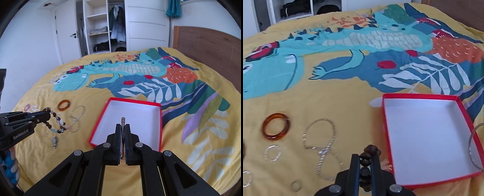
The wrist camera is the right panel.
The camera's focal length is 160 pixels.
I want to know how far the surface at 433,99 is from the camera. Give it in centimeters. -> Approx. 35.8 cm
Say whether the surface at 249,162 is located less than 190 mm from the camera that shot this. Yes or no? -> No
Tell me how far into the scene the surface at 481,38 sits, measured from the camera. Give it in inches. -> Approx. 21.4 in
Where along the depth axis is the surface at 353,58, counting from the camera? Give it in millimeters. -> Approx. 527 mm
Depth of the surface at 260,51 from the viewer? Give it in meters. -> Approx. 0.625 m
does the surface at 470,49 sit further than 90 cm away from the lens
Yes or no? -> No
